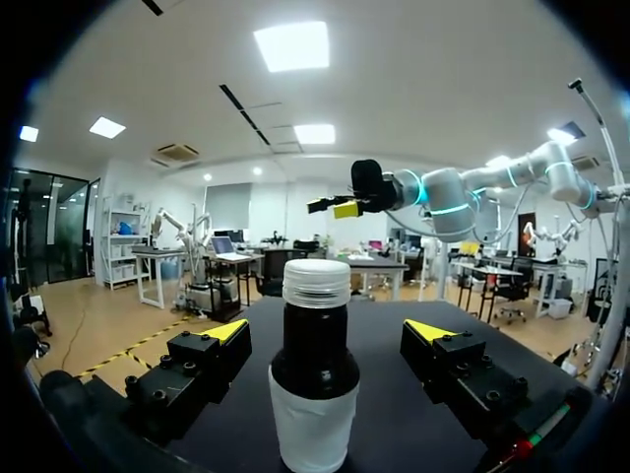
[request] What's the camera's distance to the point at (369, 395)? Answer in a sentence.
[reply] It's about 0.24 metres away.
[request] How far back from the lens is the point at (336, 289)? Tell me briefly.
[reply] Approximately 0.10 metres.
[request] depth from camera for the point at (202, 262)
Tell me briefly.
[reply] Looks like 2.12 metres.
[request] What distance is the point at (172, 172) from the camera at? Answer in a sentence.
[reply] It's roughly 3.17 metres from the lens.
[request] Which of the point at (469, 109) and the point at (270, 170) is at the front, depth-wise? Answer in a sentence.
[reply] The point at (469, 109) is the nearer one.
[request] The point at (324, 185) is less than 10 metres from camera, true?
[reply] yep
